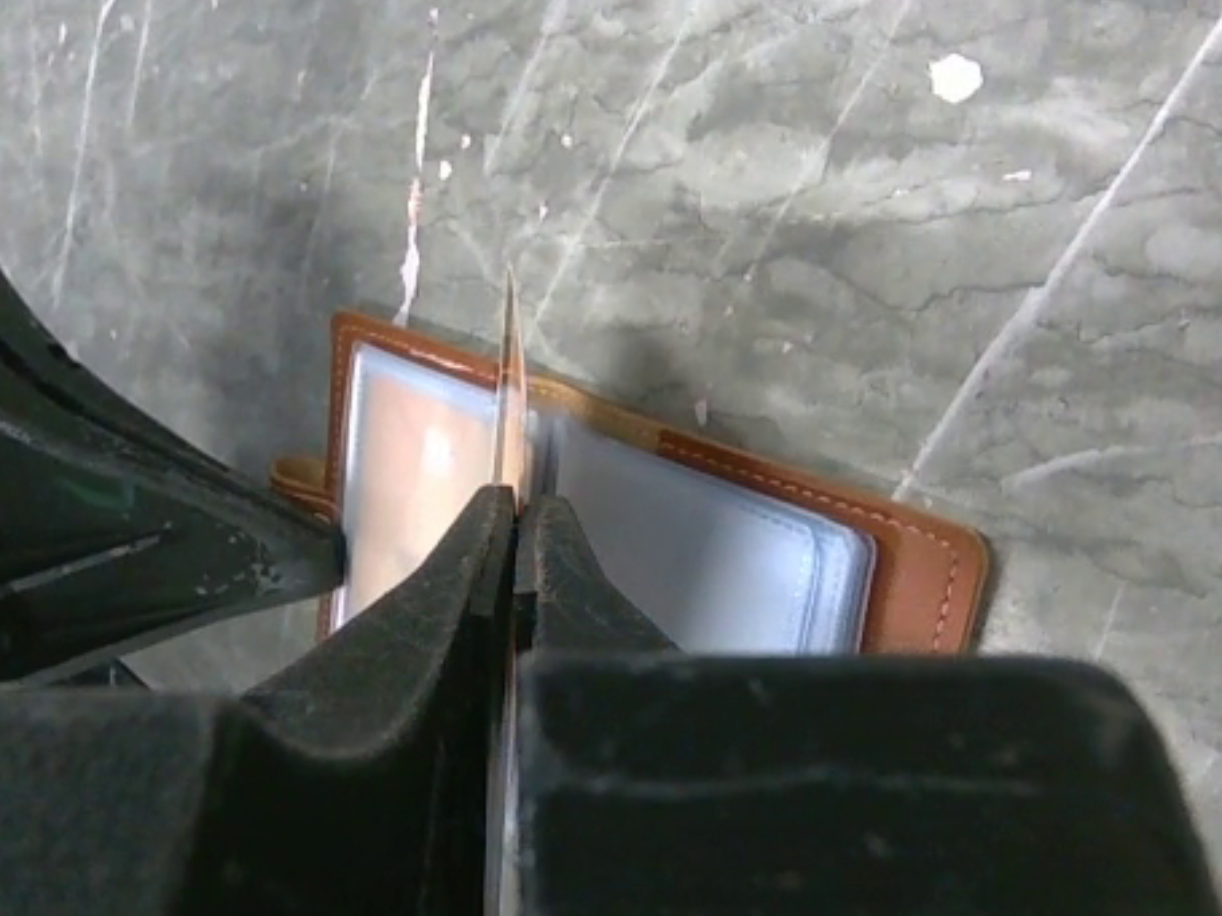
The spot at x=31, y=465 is 68 millimeters above the work surface.
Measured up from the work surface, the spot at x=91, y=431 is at 57 millimeters.
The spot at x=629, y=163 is 0 millimeters above the work surface.
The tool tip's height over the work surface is 47 millimeters.
